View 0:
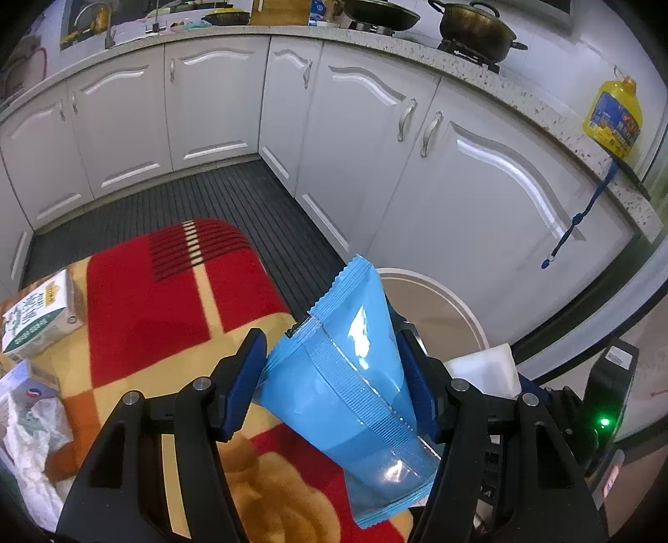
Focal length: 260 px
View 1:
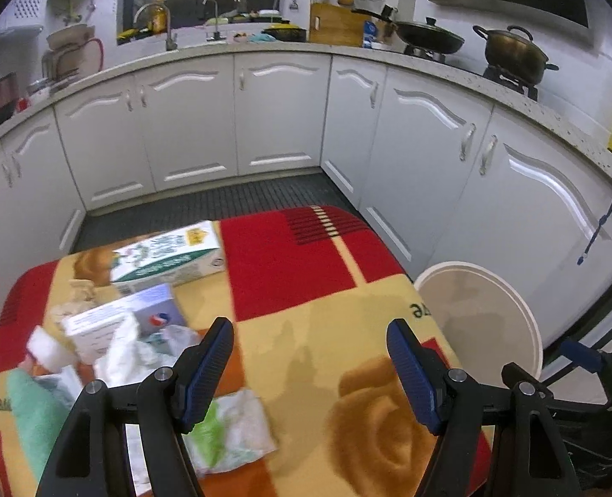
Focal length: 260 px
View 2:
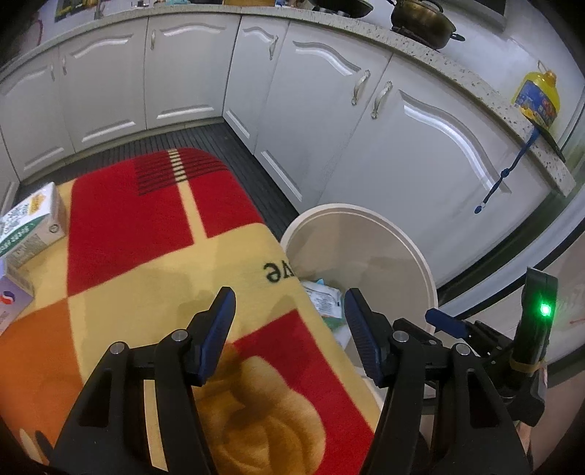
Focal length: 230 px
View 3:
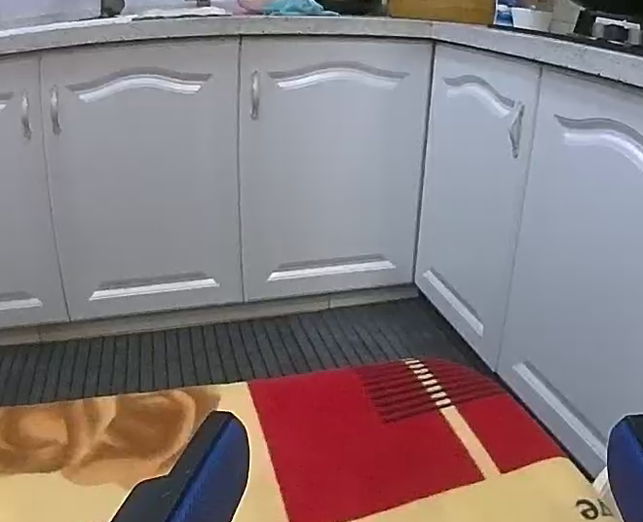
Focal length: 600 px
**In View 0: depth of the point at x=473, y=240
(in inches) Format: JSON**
{"value_in": 17.5}

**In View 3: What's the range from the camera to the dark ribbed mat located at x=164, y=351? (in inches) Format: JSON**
{"value_in": 56.0}

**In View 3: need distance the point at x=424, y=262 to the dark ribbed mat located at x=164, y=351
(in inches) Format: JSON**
{"value_in": 27.7}

